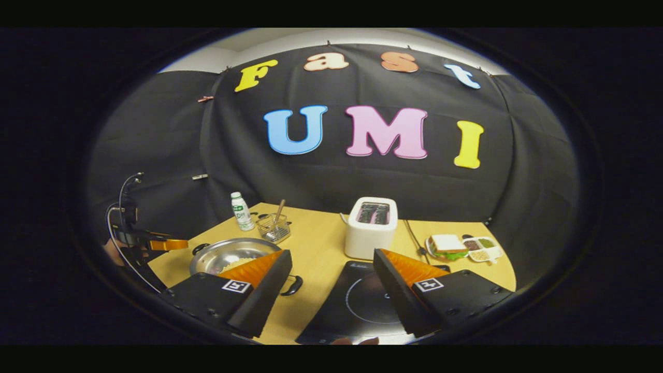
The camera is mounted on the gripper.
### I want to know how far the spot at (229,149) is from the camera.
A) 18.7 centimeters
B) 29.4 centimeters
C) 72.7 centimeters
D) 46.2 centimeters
C

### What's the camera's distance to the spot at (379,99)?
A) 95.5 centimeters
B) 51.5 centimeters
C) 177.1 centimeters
B

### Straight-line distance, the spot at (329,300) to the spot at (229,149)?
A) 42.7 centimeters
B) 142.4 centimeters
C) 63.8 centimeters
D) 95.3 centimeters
D

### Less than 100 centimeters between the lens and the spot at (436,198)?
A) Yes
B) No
A

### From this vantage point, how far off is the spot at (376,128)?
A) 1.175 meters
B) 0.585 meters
B

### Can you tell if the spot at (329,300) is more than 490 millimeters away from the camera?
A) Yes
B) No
B

